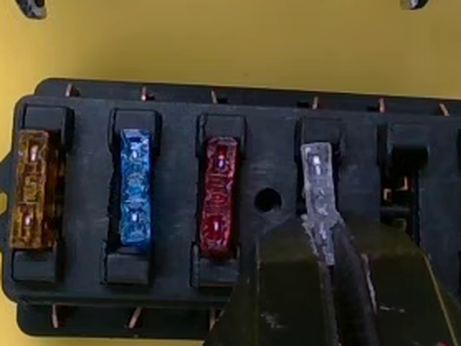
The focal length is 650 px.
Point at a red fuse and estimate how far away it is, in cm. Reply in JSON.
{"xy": [223, 149], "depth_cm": 10.6}
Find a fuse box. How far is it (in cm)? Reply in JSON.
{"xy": [128, 202], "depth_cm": 10.4}
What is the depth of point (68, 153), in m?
0.108
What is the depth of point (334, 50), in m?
0.144
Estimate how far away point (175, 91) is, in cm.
13.0
